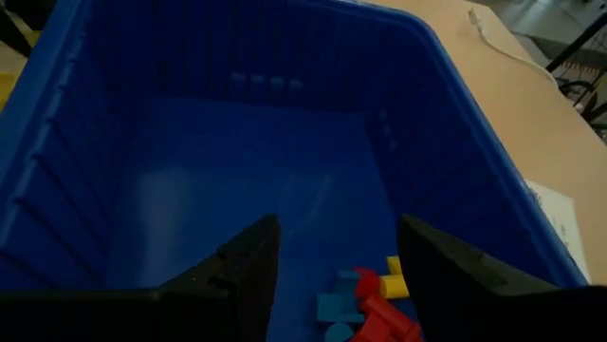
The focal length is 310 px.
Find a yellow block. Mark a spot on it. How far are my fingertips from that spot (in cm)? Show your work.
Where the fingertips would meet: at (335, 225), depth: about 10.9 cm
Yellow block: at (393, 288), depth: about 40.0 cm
Ahead = object depth - fingertip depth = 40.0 - 10.9 = 29.1 cm
Right of the fingertips: about 10.3 cm
Down from the fingertips: about 13.2 cm
Distance = sqrt(ahead^2 + right^2 + down^2) = sqrt(29.1^2 + 10.3^2 + 13.2^2) = 33.6 cm
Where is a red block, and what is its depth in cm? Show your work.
Position in the image: (367, 285)
Edges: (366, 268), (367, 296)
Span in the image = sqrt((367 - 366)^2 + (296 - 268)^2) = 28 px
True span: about 3.6 cm
Distance from the camera = focal length * true span / span in the image = 310 * 3.6 / 28 = 39.9 cm
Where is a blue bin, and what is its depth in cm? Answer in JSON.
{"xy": [205, 114], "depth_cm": 49.7}
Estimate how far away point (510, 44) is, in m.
1.096
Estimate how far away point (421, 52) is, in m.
0.448
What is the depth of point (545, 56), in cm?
289.2
